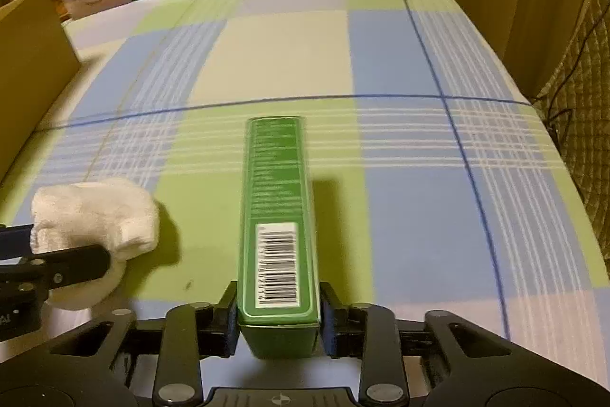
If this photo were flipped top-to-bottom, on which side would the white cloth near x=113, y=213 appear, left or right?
left
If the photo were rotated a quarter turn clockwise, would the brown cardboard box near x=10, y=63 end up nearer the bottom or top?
top
